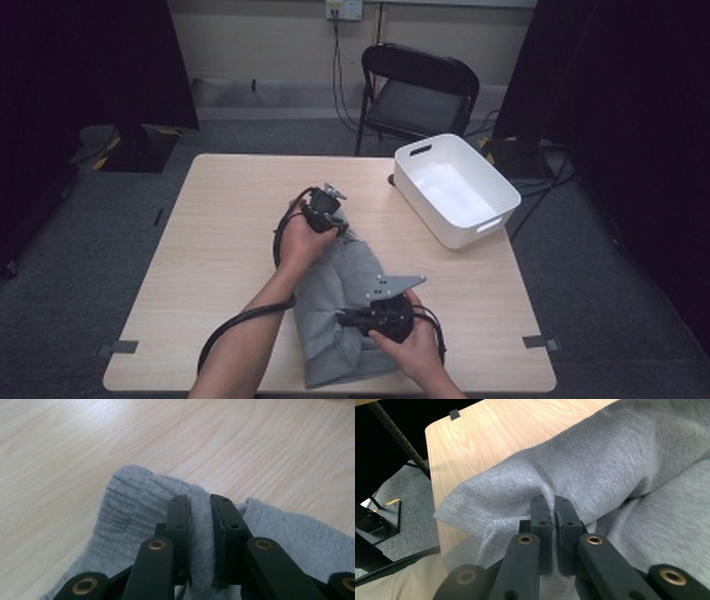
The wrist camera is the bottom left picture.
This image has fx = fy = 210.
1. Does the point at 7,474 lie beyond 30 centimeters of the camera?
No
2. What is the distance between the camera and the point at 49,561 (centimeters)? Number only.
15.7
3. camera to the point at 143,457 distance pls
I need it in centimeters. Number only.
19.5
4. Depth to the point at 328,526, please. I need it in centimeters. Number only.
15.5
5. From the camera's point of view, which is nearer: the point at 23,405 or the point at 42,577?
point at 42,577
